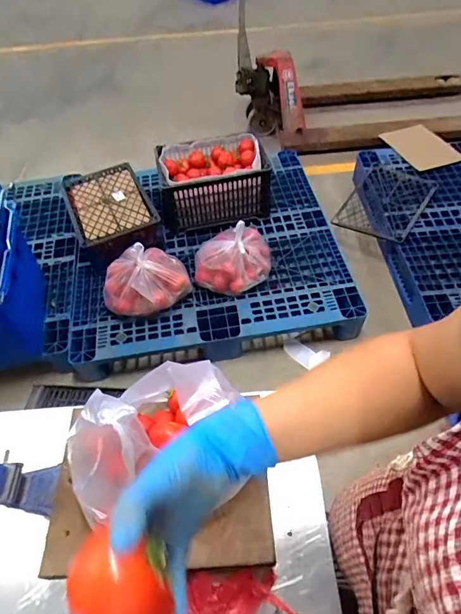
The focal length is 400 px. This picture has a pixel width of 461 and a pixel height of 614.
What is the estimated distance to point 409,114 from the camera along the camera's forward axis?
2.238 meters

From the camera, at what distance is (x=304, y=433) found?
334 mm

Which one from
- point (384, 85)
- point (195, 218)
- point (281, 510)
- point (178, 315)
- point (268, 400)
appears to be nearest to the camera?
point (268, 400)

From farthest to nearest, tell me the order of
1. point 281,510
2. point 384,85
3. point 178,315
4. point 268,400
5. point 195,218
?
1. point 384,85
2. point 195,218
3. point 178,315
4. point 281,510
5. point 268,400

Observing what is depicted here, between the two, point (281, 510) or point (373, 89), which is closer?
point (281, 510)

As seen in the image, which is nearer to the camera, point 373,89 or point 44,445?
point 44,445

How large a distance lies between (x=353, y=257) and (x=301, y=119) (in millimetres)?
908

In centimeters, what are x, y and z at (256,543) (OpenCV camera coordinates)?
(4.4, 40.4, 68.4)

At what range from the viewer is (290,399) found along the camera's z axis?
0.336 m

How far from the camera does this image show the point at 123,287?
4.790 feet

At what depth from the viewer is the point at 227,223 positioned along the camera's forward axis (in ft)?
5.833

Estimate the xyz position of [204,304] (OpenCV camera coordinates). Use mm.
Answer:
(-102, -9, 1548)

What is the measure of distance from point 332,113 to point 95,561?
249.9 centimetres

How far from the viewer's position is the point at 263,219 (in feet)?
5.934

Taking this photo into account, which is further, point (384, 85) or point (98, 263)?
point (384, 85)

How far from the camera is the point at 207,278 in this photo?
1.522m

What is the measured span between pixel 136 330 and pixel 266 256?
0.585m

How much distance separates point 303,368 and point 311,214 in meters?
0.719

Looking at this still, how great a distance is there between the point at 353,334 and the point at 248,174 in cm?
76.5

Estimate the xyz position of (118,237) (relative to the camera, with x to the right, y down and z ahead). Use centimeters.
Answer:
(-44.0, -27.6, 157.8)

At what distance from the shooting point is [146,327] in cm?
149.6

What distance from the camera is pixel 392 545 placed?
15.23 inches

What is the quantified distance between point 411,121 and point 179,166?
1316mm
